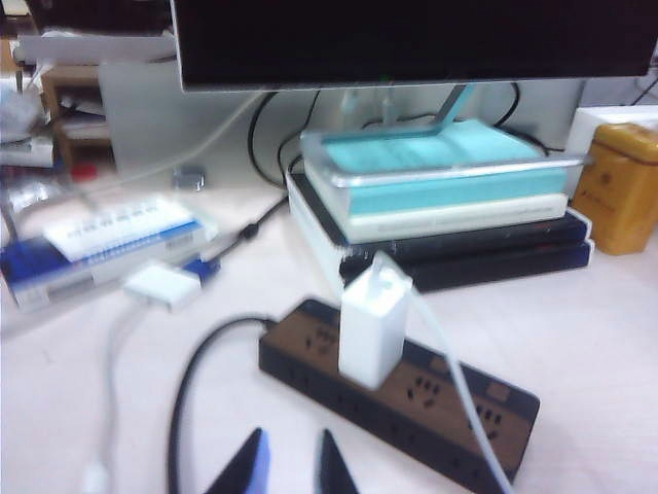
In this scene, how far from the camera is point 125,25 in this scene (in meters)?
0.582

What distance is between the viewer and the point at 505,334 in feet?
1.390

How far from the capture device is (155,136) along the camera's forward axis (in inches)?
24.53

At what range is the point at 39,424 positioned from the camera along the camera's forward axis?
319 mm

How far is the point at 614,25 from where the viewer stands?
1.658 feet

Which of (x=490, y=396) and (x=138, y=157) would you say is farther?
(x=138, y=157)

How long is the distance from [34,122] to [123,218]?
0.899 ft

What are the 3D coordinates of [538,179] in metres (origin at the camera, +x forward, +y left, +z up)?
(0.502, -0.215, 0.074)

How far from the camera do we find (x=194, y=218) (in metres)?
0.537

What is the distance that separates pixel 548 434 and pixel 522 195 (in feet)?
0.852

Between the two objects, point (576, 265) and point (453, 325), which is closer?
point (453, 325)

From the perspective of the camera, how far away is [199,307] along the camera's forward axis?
435 mm

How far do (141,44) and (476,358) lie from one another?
1.735ft

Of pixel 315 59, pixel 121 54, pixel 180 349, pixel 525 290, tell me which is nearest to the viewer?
pixel 180 349

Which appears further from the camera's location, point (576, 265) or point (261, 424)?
point (576, 265)

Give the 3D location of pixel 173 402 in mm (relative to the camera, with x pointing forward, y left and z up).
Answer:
(340, 119, -112)

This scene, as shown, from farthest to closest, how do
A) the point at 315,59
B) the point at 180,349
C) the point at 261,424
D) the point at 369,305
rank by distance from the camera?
the point at 315,59, the point at 180,349, the point at 261,424, the point at 369,305

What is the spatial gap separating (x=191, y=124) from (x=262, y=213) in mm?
155

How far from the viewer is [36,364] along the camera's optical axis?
0.365 m

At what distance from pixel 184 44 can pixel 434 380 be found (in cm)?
32.9

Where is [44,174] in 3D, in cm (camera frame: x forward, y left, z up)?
(63.9, 40.0, 10.1)

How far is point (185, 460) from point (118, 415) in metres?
0.065

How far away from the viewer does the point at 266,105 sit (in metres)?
0.626
